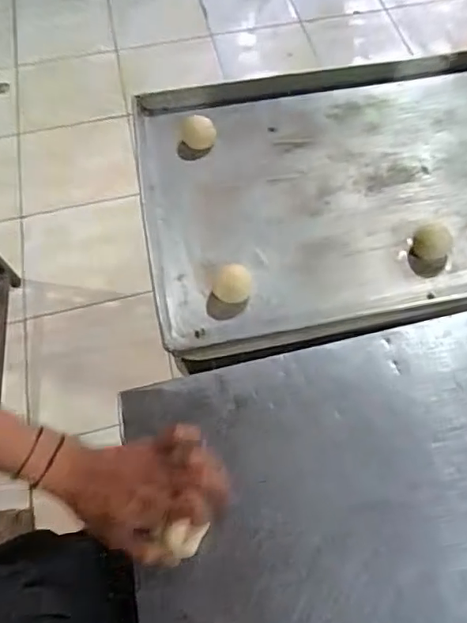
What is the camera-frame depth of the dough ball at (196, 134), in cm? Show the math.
Edges: (180, 132), (216, 132)
Physical size across the view ~ 5.6 cm
Apparent size = 216 - 180 = 36 px
Focal length ~ 510 px
Depth = focal length * physical size / apparent size = 510 * 5.6 / 36 = 79.3 cm
